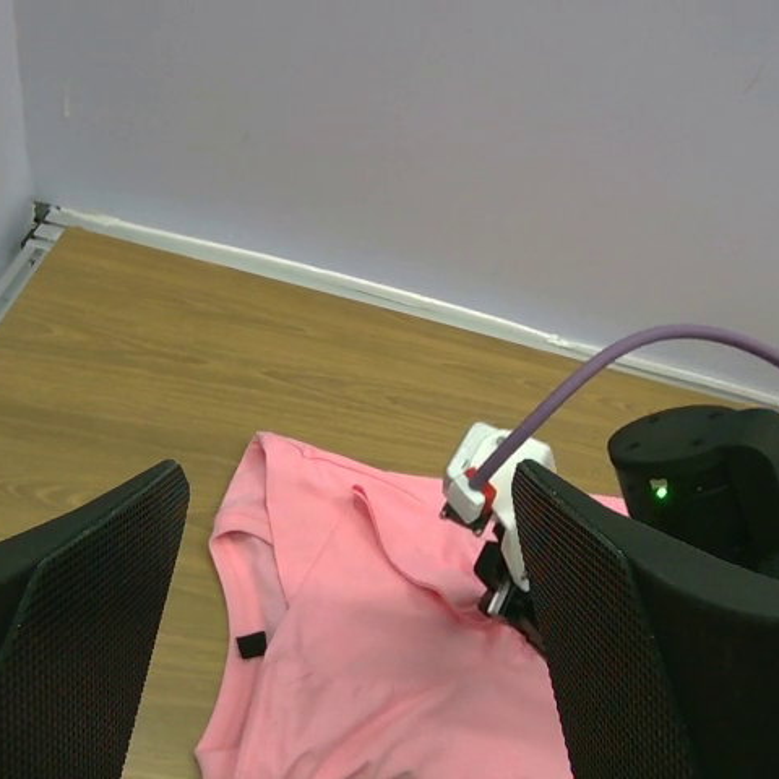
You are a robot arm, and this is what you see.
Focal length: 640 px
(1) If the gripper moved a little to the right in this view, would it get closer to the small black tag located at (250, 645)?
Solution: no
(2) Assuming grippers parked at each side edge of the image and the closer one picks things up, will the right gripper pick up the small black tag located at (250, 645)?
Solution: no
